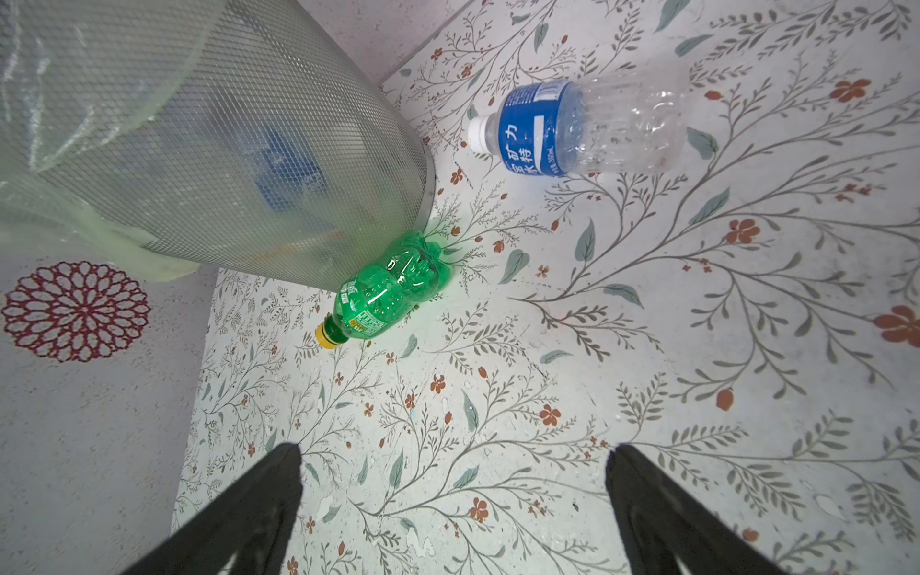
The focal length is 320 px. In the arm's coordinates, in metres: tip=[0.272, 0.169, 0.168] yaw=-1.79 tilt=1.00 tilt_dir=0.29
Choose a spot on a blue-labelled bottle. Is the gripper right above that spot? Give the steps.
Blue-labelled bottle: pixel (544, 136)
Where the gripper would land: (601, 437)
Error right in the picture ≈ 0.002 m
Error up in the picture ≈ 0.187 m
Picture right, in the arm's axes = (cos(yaw), sin(yaw)) = (cos(-1.79), sin(-1.79)) = (-0.217, -0.976)
Picture up, in the arm's axes = (-sin(yaw), cos(yaw)) = (0.976, -0.217)
Move = error right × picture right + error up × picture up = 0.002 × (-0.217, -0.976) + 0.187 × (0.976, -0.217) = (0.182, -0.043) m
Target = tip + move = (0.272, 0.169) + (0.182, -0.043) = (0.454, 0.126) m
Distance to move = √(0.182² + (-0.043)²) = 0.187 m
Lined up (within 0.02 m)? 0.187 ≥ 0.02, so no
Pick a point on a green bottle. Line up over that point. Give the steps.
Green bottle: pixel (400, 280)
Where the gripper would land: (601, 437)
Error right in the picture ≈ -0.141 m
Error up in the picture ≈ 0.116 m
Picture right, in the arm's axes = (cos(yaw), sin(yaw)) = (cos(-1.79), sin(-1.79)) = (-0.217, -0.976)
Picture up, in the arm's axes = (-sin(yaw), cos(yaw)) = (0.976, -0.217)
Move = error right × picture right + error up × picture up = -0.141 × (-0.217, -0.976) + 0.116 × (0.976, -0.217) = (0.144, 0.112) m
Target = tip + move = (0.272, 0.169) + (0.144, 0.112) = (0.416, 0.281) m
Distance to move = √(0.144² + 0.112²) = 0.182 m
Already lined up (within 0.02 m)? 0.182 ≥ 0.02, so no
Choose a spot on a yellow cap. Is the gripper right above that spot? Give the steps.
Yellow cap: pixel (324, 340)
Where the gripper would land: (601, 437)
Error right in the picture ≈ -0.256 m
Error up in the picture ≈ 0.079 m
Picture right, in the arm's axes = (cos(yaw), sin(yaw)) = (cos(-1.79), sin(-1.79)) = (-0.217, -0.976)
Picture up, in the arm's axes = (-sin(yaw), cos(yaw)) = (0.976, -0.217)
Move = error right × picture right + error up × picture up = -0.256 × (-0.217, -0.976) + 0.079 × (0.976, -0.217) = (0.133, 0.233) m
Target = tip + move = (0.272, 0.169) + (0.133, 0.233) = (0.405, 0.402) m
Distance to move = √(0.133² + 0.233²) = 0.268 m
Lined up (within 0.02 m)? 0.268 ≥ 0.02, so no
